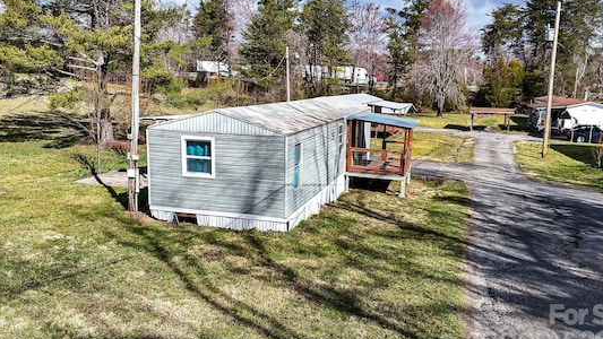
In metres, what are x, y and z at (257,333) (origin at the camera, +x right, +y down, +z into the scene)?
(-0.64, 2.37, 6.76)

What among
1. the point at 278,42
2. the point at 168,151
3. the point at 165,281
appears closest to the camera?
the point at 165,281

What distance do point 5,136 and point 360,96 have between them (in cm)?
1935

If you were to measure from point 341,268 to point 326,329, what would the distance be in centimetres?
249

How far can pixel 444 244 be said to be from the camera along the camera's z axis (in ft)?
36.1

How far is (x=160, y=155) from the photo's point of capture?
1163cm

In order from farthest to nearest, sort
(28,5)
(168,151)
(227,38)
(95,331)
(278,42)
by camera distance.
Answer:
(227,38) → (278,42) → (28,5) → (168,151) → (95,331)

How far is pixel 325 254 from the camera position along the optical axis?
33.2 ft

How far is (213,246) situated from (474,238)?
634cm

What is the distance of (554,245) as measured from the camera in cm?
1113

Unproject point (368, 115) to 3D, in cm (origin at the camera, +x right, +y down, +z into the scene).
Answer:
(235, -189, 1646)

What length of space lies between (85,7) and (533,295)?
21446mm

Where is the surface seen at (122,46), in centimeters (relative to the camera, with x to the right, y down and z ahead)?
(-772, -530, 2024)

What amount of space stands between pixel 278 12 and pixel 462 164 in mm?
25782

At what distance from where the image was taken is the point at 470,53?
4180cm

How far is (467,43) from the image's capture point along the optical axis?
4164 cm

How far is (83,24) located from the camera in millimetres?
21749

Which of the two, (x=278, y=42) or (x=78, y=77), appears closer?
(x=78, y=77)

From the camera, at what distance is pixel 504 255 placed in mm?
10443

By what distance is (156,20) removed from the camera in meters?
21.3

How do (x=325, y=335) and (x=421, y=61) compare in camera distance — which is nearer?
(x=325, y=335)

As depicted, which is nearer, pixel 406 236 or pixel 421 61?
pixel 406 236

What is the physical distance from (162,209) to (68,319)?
517 centimetres
